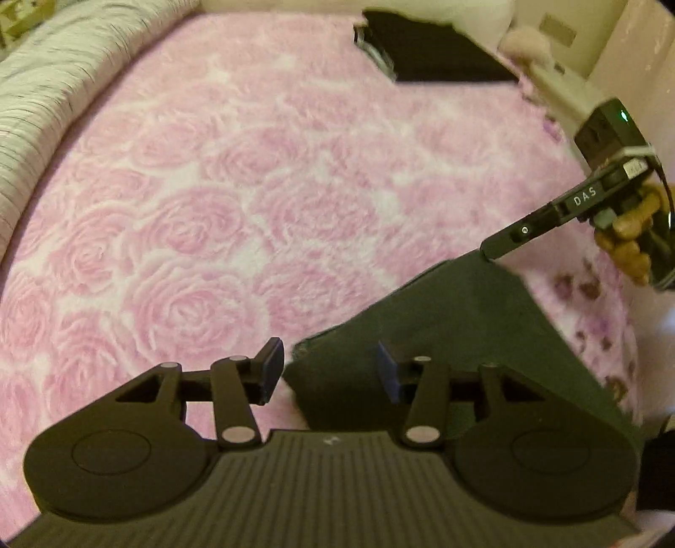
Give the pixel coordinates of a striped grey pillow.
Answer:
(46, 97)

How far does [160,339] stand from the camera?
0.269 metres

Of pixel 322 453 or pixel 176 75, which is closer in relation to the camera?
pixel 322 453

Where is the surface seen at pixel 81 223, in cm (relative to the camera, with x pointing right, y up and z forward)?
(-33.4, 6.1, 31.2)

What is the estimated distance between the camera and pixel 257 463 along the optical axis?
1.94 inches

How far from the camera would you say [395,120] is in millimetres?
430

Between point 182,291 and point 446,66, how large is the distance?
1.927 feet

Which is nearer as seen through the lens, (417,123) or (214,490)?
(214,490)

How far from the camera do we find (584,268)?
34.2 centimetres

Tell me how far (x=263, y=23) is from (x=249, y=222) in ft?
2.028

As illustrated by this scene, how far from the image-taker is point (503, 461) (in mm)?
46

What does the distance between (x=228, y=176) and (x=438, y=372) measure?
34.5cm

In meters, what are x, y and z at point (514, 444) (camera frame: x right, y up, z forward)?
(0.039, -0.038, 0.051)

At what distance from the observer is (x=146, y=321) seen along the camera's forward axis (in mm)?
274

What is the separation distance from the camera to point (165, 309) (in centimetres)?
28.3

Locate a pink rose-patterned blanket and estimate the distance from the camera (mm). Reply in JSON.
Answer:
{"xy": [262, 202], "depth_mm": 345}

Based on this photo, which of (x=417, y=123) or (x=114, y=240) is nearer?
(x=114, y=240)

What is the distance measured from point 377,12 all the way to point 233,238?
621 mm

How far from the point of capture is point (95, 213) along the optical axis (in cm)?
32.0
